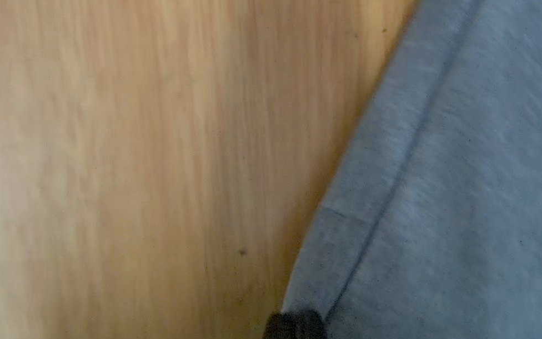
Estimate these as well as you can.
Tell me if the surface at column 221, row 199 is nearer to the camera than 20 centimeters. (yes/no)
Yes.

Under 7 centimeters from the camera, the surface at column 290, row 90? (yes/no)
No.

Report the depth value at the surface at column 286, row 214.
11.4 centimeters.

